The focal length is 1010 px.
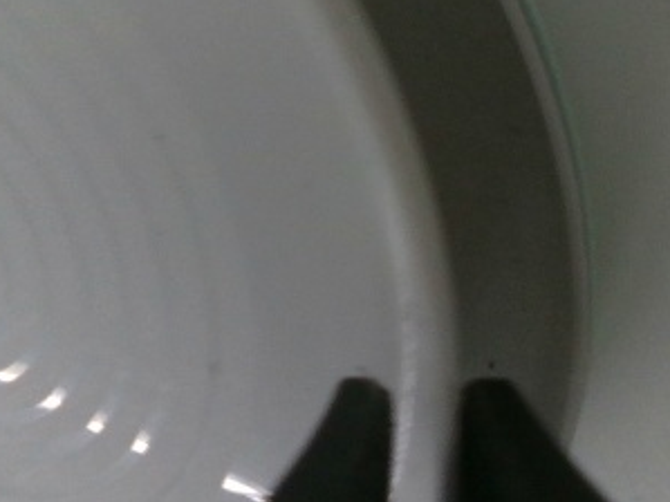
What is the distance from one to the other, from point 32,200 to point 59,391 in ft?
0.116

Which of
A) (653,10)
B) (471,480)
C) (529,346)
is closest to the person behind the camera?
(471,480)

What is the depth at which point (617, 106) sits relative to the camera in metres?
0.147

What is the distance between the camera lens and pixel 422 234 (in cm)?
16.3

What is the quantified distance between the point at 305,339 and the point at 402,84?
0.145ft

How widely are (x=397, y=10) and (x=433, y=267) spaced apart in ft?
0.138

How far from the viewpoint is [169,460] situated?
18.1 cm

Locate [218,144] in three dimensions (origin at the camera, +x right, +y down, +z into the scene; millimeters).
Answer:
(-19, -17, 163)

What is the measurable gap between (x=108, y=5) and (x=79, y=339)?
6.0 cm

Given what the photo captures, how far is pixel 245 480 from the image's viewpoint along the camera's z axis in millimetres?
180

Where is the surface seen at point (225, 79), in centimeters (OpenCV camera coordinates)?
(-1.7, -2.7, 15.8)

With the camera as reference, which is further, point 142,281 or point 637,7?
point 142,281

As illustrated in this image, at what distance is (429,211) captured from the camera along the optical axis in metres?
0.163

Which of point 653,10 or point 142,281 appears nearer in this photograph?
point 653,10

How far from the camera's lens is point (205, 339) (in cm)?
17.2

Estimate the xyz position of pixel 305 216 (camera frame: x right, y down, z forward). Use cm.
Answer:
(-0.5, -0.6, 16.4)

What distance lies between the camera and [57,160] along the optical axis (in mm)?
171

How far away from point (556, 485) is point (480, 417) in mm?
16

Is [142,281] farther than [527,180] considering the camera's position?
Yes

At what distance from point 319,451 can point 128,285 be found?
0.085 metres

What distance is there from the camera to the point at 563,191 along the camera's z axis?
154 millimetres

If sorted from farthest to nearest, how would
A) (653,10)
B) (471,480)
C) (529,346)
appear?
1. (529,346)
2. (653,10)
3. (471,480)

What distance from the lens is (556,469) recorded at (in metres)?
0.095
